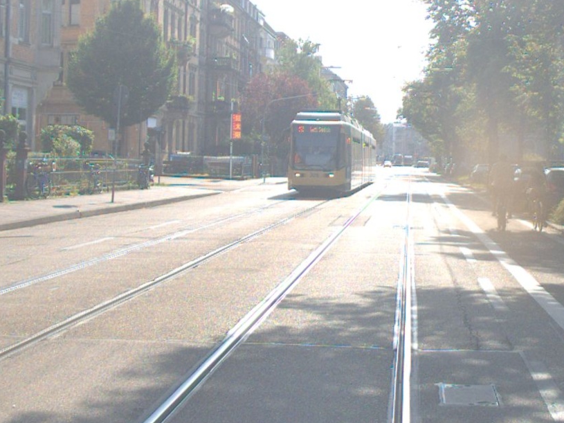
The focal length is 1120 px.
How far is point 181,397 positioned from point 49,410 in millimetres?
912

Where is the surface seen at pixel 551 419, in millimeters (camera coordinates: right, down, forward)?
(1620, 1195, 6687)

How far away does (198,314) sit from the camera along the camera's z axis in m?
11.3

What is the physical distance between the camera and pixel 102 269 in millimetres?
15704

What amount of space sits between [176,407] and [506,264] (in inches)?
417

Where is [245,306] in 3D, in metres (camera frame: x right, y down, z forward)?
(-0.38, 0.95, 11.91)

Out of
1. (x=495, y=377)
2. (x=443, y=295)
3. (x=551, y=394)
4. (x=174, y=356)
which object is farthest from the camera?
(x=443, y=295)

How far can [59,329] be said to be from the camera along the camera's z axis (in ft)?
33.3

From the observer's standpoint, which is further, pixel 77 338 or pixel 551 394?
pixel 77 338

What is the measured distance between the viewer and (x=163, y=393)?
7.53 meters

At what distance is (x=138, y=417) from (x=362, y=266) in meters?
9.86

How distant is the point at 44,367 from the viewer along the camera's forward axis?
8.44 metres

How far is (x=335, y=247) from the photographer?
66.0ft

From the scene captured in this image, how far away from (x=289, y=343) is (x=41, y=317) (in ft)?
8.79

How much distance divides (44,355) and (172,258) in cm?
846

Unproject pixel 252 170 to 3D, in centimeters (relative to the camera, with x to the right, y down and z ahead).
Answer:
(-202, -274, 7893)

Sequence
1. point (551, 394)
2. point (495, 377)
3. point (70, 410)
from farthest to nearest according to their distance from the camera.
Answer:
point (495, 377) > point (551, 394) > point (70, 410)

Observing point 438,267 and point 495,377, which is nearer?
point 495,377

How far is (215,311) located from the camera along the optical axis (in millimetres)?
11501

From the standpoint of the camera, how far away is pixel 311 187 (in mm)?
45050

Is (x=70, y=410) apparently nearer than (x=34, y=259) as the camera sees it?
Yes

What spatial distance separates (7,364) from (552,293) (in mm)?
7106

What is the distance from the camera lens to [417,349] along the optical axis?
9.32 m
